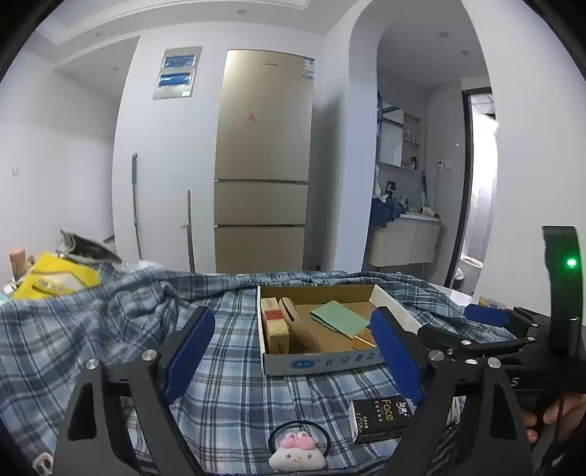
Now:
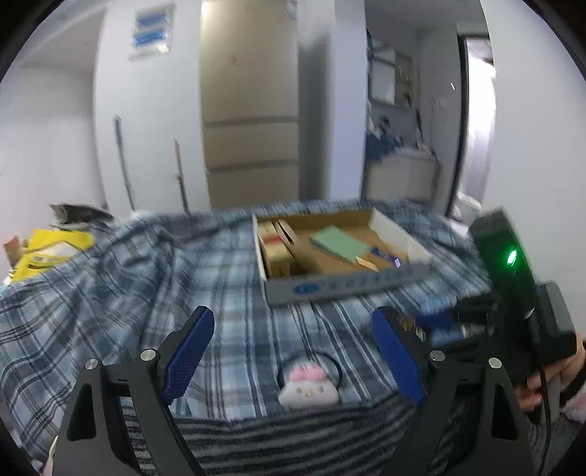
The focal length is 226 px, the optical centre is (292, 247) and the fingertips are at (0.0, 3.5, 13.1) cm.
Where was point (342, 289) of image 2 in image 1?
[337, 364]
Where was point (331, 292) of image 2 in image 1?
[326, 367]
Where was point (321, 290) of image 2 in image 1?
[317, 365]
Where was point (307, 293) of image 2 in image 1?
[304, 367]
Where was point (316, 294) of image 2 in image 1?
[312, 369]
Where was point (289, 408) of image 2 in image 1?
[278, 470]
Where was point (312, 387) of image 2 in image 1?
[301, 453]
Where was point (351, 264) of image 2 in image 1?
[347, 340]
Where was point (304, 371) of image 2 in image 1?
[294, 439]
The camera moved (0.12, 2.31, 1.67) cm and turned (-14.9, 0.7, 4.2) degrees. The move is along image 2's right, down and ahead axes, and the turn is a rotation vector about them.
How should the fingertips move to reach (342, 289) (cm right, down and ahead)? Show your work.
Match in image 1: (337, 364)
Lens distortion: too large to triangulate
Estimated depth ≈ 26.4 cm
Right of the camera ≈ 6.0 cm
Down from the camera ≈ 5.1 cm
From the fingertips = (right, down, depth) - fingertips = (6.0, 5.1, 26.4) - (0.0, 3.5, 13.1) = (6.0, 1.6, 13.3) cm
Would the fingertips close on that exact spot? no
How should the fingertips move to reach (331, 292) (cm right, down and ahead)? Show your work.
Match in image 1: (326, 367)
Lens distortion: too large to triangulate
Estimated depth ≈ 26.3 cm
Right of the camera ≈ 4.6 cm
Down from the camera ≈ 5.4 cm
From the fingertips = (right, down, depth) - fingertips = (4.6, 5.4, 26.3) - (0.0, 3.5, 13.1) = (4.6, 1.9, 13.2) cm
Would the fingertips close on that exact spot? no
